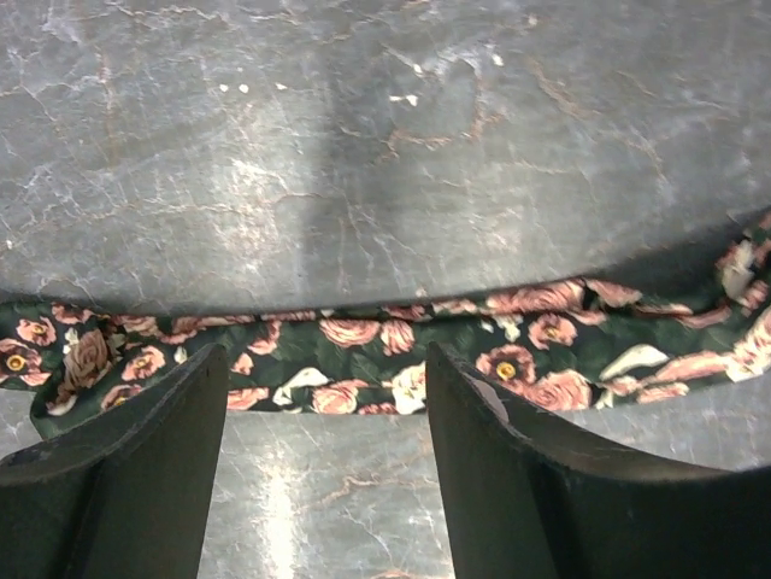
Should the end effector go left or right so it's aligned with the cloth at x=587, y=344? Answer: Right
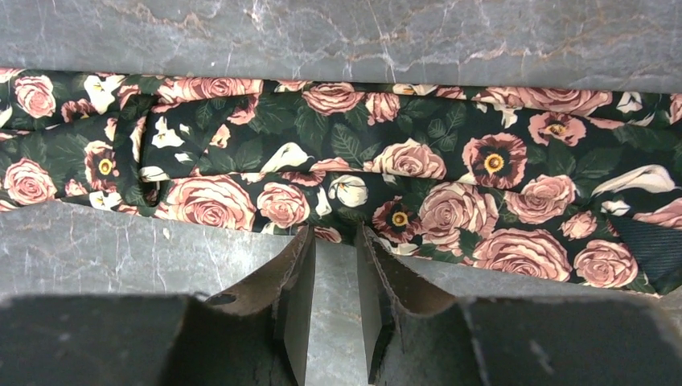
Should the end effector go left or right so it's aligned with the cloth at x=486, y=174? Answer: Right
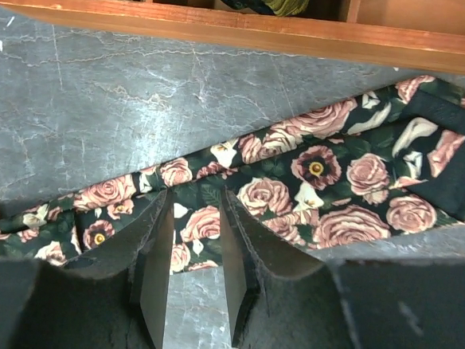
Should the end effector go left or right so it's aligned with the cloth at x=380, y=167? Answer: Right
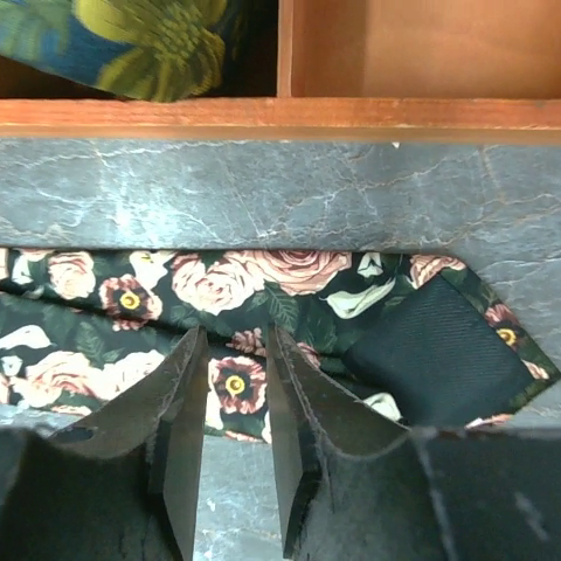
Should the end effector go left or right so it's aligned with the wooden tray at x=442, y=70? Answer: Right
